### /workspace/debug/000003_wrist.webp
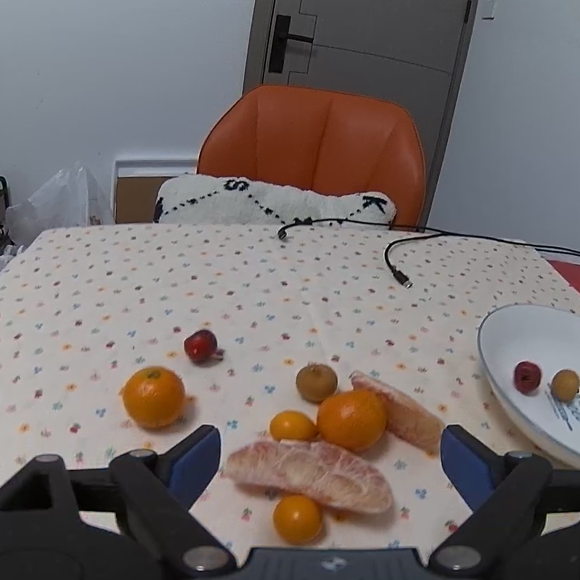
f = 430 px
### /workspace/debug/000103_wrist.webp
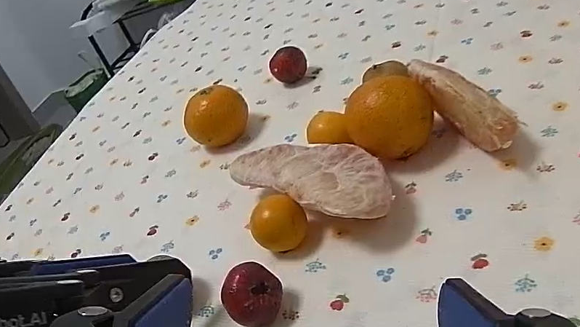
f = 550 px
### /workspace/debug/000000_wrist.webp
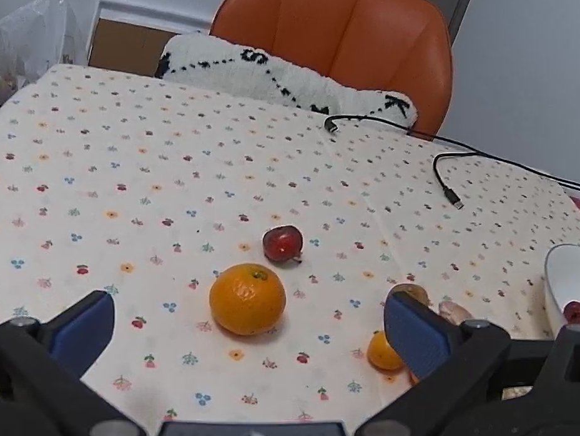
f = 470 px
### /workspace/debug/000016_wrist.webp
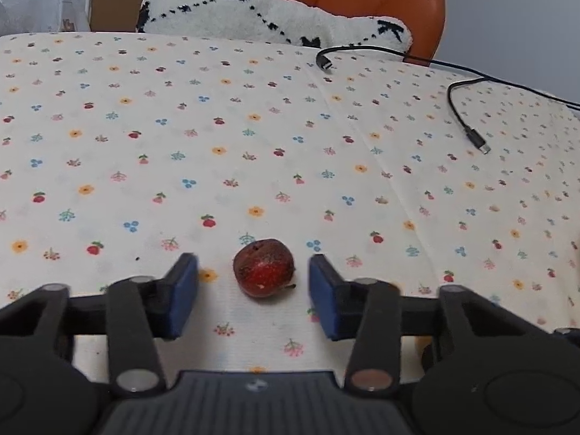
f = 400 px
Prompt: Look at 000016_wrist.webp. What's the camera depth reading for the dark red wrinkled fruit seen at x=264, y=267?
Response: 15.7 cm

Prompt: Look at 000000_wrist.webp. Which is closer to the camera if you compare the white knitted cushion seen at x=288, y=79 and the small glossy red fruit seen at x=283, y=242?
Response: the small glossy red fruit

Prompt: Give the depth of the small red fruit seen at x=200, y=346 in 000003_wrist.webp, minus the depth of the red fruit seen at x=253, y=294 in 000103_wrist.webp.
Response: 9.2 cm

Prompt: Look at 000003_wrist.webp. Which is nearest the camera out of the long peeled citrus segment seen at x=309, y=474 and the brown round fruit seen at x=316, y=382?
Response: the long peeled citrus segment

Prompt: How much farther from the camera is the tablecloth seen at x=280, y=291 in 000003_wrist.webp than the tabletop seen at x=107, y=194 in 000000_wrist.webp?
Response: 10.2 cm

